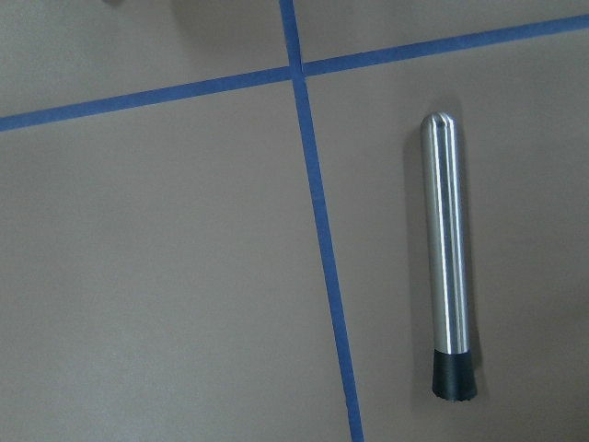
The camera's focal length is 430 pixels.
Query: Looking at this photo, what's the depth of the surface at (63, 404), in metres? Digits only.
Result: 0.344
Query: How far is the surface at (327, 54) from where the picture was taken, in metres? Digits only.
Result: 0.310
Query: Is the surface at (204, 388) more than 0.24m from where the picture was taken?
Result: yes
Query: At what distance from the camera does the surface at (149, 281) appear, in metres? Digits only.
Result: 0.331
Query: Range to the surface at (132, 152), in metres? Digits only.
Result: 0.319
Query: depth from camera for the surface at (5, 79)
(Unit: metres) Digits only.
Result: 0.312
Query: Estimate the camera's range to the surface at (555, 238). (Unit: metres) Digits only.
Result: 0.326
